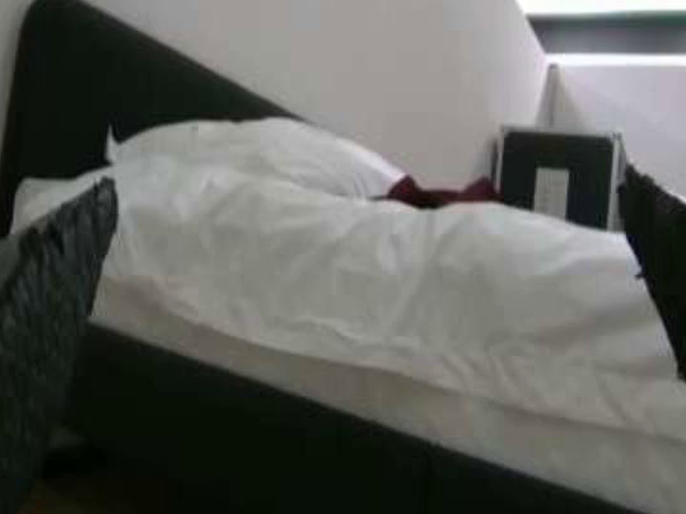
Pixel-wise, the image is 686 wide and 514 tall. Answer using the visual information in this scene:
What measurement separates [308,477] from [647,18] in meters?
6.425

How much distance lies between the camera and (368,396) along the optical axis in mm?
771

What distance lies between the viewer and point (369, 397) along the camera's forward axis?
2.524 ft

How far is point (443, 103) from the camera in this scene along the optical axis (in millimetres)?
3145

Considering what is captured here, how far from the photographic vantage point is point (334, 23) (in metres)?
2.175

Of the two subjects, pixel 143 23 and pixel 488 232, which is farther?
pixel 143 23

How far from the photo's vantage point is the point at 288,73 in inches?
77.59

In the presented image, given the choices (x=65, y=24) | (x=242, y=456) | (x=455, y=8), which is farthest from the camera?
(x=455, y=8)

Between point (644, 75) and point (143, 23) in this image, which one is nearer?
point (143, 23)

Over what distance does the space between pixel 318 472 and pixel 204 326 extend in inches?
8.90

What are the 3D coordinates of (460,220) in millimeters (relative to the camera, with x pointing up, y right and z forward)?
(35, 145, 777)

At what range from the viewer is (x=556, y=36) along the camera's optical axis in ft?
21.360

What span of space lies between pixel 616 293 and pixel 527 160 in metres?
3.133

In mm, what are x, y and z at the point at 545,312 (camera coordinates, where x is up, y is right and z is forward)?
(-44, 221, 690)

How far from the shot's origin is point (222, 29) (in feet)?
5.504

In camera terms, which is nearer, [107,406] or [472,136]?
[107,406]

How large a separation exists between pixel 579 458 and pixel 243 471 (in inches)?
17.56

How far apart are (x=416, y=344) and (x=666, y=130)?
14.414 ft

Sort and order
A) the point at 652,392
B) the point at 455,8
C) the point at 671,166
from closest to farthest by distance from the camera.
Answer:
the point at 652,392
the point at 455,8
the point at 671,166

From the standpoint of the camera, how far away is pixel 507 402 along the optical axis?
69.6 centimetres

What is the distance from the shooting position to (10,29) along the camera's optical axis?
116.8 centimetres

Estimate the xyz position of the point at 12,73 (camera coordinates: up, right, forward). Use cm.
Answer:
(27.3, -65.4, 118.4)

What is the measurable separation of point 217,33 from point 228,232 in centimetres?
88.5
